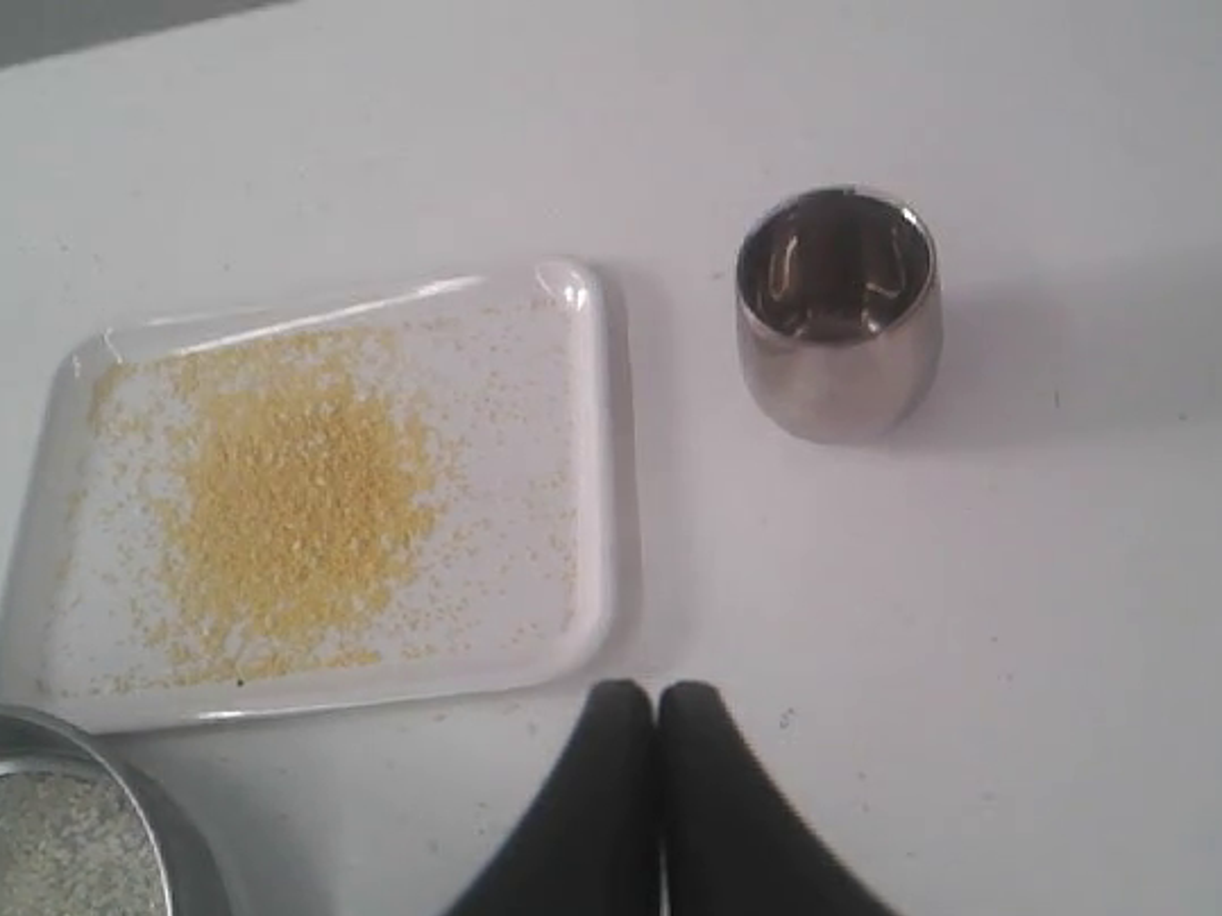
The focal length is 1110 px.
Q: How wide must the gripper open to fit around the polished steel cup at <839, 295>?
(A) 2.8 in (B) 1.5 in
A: A
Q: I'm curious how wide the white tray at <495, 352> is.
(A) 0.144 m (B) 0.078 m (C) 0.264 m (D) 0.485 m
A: C
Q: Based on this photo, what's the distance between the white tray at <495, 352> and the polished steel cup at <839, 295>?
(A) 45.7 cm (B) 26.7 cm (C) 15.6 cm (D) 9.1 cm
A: C
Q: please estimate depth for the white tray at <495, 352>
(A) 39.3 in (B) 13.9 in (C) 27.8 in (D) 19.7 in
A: D
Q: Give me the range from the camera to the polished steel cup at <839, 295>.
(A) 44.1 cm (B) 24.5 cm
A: A
